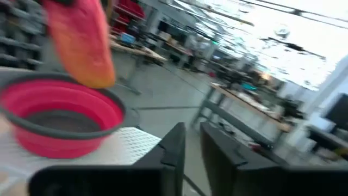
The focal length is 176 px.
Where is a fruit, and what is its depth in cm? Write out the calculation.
Pixel: (81, 46)
Edges: (55, 48), (109, 35)
Size in pixels = √((109 − 55)² + (48 − 35)²) = 56 px
Real size ≈ 5.8 cm
Distance = focal length × real size ÷ size in pixels = 176 × 5.8 ÷ 56 = 18.2 cm
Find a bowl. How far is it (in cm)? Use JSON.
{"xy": [60, 117], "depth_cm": 35.5}
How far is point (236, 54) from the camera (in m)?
4.244
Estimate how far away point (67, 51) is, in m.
0.184
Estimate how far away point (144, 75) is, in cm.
433.1
